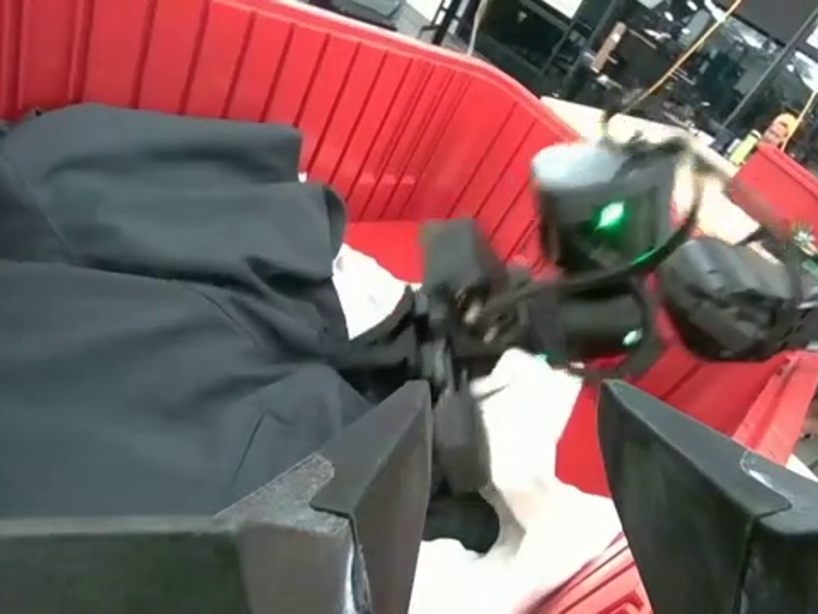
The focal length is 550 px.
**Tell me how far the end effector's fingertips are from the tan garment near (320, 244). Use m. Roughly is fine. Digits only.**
Tan garment not visible.

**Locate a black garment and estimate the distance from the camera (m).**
(120, 292), 0.26 metres

